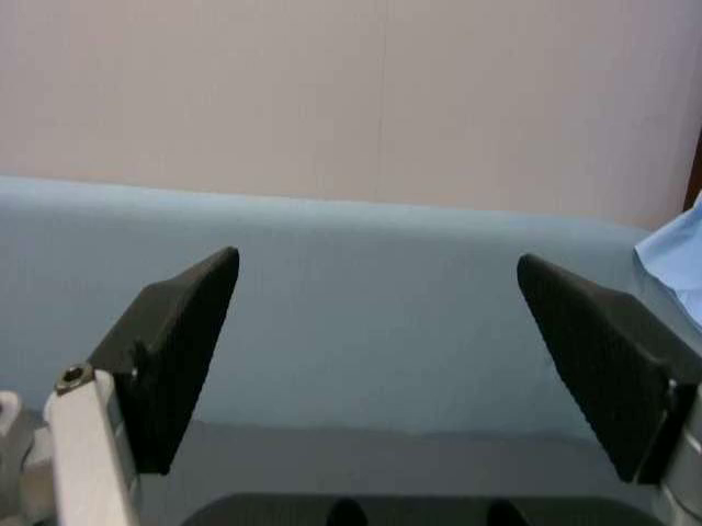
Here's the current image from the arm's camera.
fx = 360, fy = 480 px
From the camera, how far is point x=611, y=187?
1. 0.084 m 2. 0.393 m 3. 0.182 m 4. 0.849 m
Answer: 4
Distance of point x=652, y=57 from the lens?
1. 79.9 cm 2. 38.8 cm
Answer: 1
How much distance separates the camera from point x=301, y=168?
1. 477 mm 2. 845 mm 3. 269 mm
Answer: 2
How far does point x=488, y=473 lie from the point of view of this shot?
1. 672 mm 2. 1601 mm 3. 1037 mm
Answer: 1
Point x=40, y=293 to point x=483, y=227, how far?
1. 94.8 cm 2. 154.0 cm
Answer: 1
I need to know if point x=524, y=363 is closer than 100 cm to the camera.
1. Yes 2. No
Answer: 1
